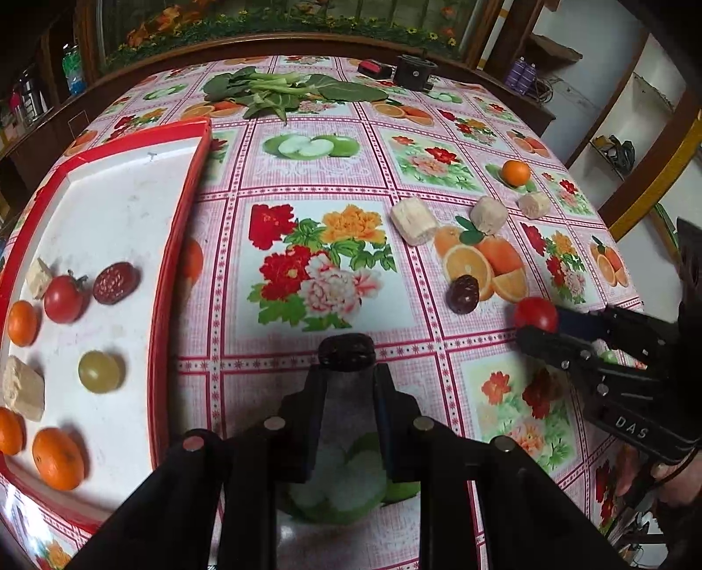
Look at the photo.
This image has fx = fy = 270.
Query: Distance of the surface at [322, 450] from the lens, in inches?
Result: Close to 4.4 inches.
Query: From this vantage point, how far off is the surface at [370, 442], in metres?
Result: The camera is 0.118 metres from the surface at [370, 442].
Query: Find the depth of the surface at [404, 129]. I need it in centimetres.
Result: I'd estimate 25.7 centimetres.
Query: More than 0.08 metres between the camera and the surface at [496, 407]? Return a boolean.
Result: true
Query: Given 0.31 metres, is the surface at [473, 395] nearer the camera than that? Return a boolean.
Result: true
